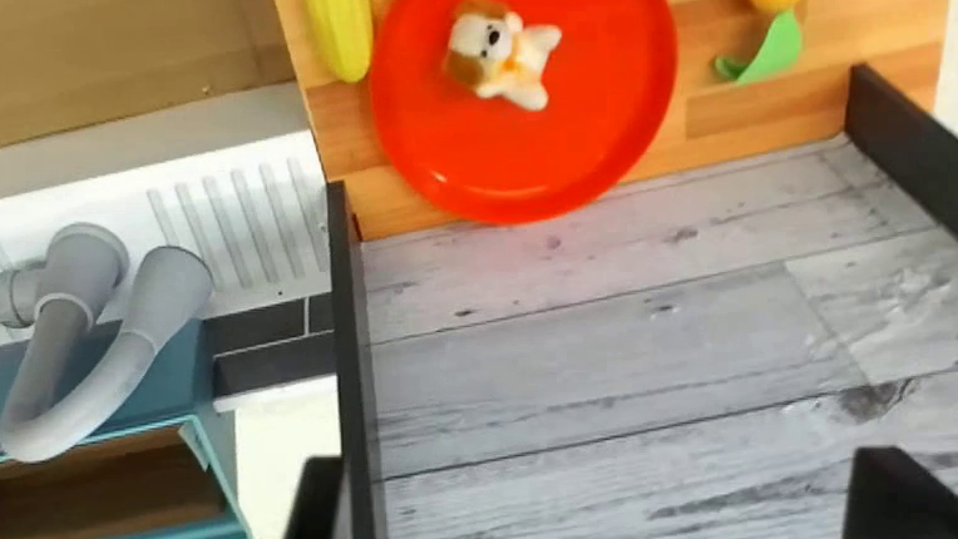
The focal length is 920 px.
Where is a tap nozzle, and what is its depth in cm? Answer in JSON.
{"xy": [97, 387], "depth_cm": 41.8}
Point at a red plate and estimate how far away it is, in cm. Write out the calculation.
Pixel: (616, 108)
Endpoints: (368, 78), (675, 78)
Apparent span = 675 - 368 = 307 px
True span ~ 18.2 cm
Distance from the camera = focal length * true span / apparent span = 920 * 18.2 / 307 = 54.5 cm
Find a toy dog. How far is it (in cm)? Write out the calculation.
Pixel: (504, 52)
Endpoints: (449, 40), (544, 66)
Apparent span = sqrt((544 - 449)**2 + (66 - 40)**2) = 98 px
True span ~ 5.5 cm
Distance from the camera = focal length * true span / apparent span = 920 * 5.5 / 98 = 51.6 cm
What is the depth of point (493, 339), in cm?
50.3
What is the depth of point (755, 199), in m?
0.562
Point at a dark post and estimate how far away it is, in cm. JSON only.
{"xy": [363, 395], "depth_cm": 42.4}
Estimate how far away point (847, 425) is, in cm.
41.1
